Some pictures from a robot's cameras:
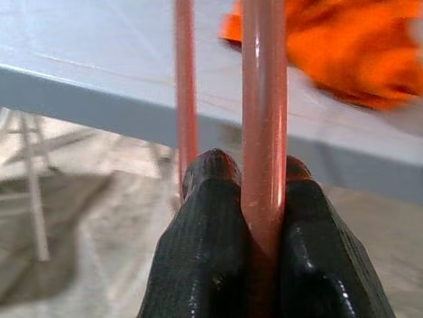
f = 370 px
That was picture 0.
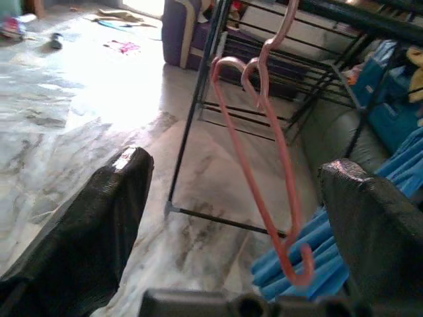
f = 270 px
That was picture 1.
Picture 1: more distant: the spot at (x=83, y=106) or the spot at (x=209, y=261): The spot at (x=83, y=106)
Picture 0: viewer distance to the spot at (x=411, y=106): 322 millimetres
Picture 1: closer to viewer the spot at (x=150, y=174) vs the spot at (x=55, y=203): The spot at (x=150, y=174)
